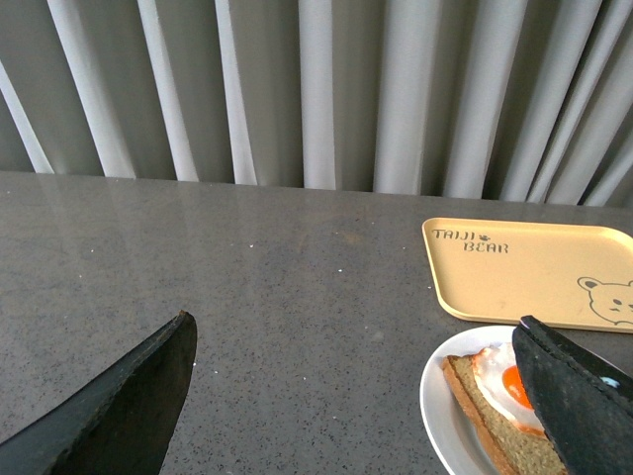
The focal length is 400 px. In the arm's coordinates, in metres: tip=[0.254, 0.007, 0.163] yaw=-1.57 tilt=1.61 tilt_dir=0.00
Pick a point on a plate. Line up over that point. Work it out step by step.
Plate: pixel (449, 427)
Spot straight below the gripper: below the picture
Error right in the picture ≈ 0.103 m
Error up in the picture ≈ 0.125 m
Picture right, in the arm's axes = (cos(yaw), sin(yaw)) = (cos(-1.57), sin(-1.57)) = (0.001, -1.000)
Picture up, in the arm's axes = (-sin(yaw), cos(yaw)) = (1.000, 0.001)
Move = error right × picture right + error up × picture up = 0.103 × (0.001, -1.000) + 0.125 × (1.000, 0.001) = (0.125, -0.103) m
New position = tip + move = (0.254, 0.007) + (0.125, -0.103) = (0.379, -0.096) m
Distance to move = √(0.125² + (-0.103)²) = 0.162 m
Lined up before the move (within 0.02 m)? 0.162 ≥ 0.02, so no
